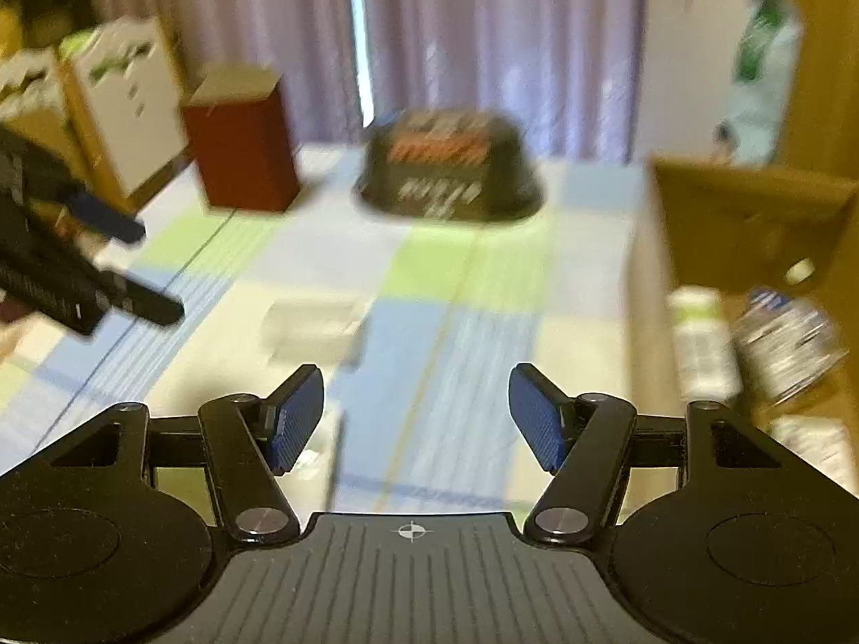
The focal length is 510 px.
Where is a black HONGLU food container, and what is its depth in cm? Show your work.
Position in the image: (433, 165)
Edge pixels: (365, 160), (531, 169)
Size in pixels = √((531 − 365)² + (169 − 160)²) = 166 px
Physical size ≈ 17.4 cm
Depth = focal length × physical size ÷ size in pixels = 510 × 17.4 ÷ 166 = 53.5 cm
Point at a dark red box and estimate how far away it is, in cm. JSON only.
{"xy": [235, 122], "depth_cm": 49.3}
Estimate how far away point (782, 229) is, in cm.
34.6
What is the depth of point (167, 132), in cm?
119.8
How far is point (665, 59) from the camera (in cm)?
97.5
